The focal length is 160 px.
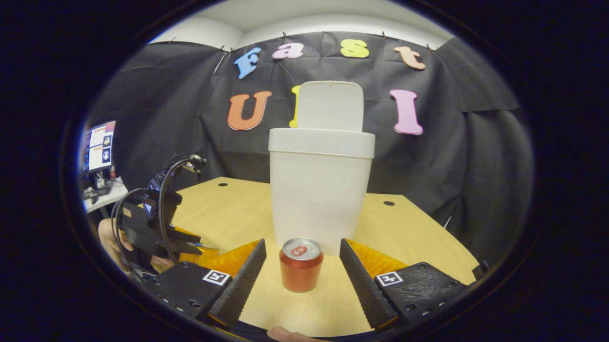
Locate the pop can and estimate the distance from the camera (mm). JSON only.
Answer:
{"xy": [300, 265], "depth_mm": 181}

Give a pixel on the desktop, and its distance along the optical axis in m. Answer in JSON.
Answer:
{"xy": [404, 228], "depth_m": 0.396}

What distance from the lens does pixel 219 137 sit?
34.93 inches

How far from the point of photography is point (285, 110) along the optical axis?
787 millimetres

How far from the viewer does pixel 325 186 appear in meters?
0.265

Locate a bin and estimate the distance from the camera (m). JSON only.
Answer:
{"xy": [322, 190], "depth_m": 0.268}

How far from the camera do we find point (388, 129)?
665mm

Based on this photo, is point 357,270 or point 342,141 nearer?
point 357,270

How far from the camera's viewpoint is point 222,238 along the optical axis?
1.066ft

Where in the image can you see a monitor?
(97, 147)

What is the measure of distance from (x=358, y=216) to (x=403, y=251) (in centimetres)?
20.6

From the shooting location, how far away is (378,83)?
24.99 inches

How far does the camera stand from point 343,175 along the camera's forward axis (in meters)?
0.251

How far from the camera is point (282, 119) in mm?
798

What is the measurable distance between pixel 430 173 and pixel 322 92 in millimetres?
731

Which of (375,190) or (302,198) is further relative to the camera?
(375,190)

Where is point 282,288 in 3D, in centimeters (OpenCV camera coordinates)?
(-4.4, 24.0, 20.6)

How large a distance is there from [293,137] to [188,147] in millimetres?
935

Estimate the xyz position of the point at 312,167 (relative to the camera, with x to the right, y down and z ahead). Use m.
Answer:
(0.011, -0.014, 0.261)

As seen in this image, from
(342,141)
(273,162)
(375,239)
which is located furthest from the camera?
(375,239)

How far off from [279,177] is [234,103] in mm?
897
